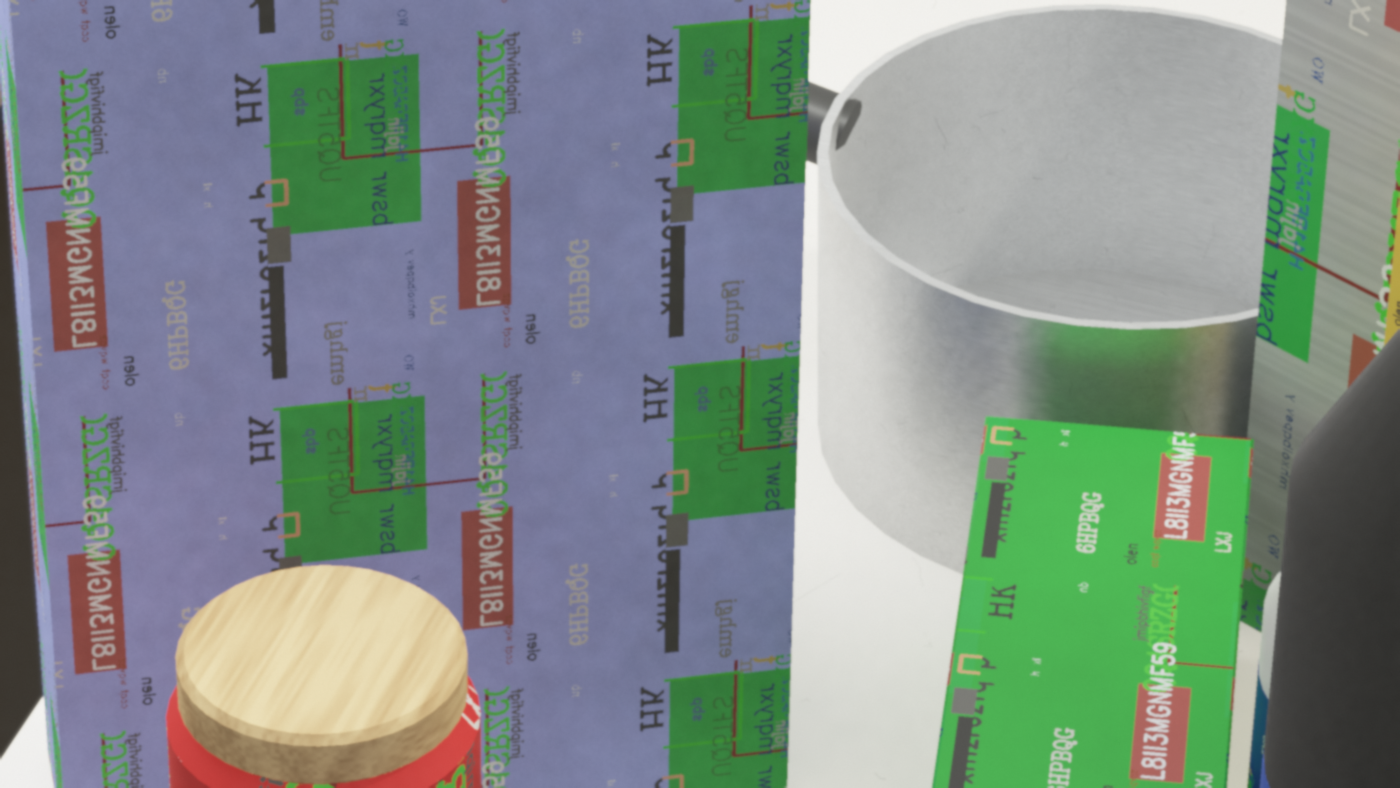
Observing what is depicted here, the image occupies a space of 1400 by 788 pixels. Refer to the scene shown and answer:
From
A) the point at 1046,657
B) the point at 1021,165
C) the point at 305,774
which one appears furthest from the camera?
the point at 1021,165

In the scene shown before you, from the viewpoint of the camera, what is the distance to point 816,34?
1.802 meters

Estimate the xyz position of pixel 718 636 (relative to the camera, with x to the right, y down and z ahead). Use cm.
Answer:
(0.5, 6.4, 145.0)

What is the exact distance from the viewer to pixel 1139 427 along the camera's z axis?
1.519 meters

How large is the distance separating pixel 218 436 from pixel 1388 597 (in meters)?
0.338

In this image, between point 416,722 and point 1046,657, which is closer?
point 416,722

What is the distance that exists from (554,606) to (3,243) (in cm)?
200.1

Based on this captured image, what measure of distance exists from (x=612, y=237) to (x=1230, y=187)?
1.109 ft

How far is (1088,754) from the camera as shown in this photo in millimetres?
1380

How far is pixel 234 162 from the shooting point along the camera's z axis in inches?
52.59

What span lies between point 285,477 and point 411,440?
33 mm

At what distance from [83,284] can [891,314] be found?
0.905ft

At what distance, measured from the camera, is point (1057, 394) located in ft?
4.971

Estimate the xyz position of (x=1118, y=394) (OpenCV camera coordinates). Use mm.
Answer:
(115, 0, 1512)

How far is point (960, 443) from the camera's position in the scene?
1539 mm

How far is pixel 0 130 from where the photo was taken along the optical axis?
3.495m

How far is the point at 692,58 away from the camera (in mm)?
1345

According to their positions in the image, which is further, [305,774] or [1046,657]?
[1046,657]

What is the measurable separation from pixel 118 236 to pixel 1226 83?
42.3 cm

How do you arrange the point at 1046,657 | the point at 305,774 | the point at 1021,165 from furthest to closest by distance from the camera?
the point at 1021,165
the point at 1046,657
the point at 305,774

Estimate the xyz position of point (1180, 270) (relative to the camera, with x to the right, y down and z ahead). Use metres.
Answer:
(0.146, -0.038, 1.679)

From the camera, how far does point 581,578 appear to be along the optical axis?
143.0 centimetres

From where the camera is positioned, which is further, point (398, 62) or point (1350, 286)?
point (1350, 286)
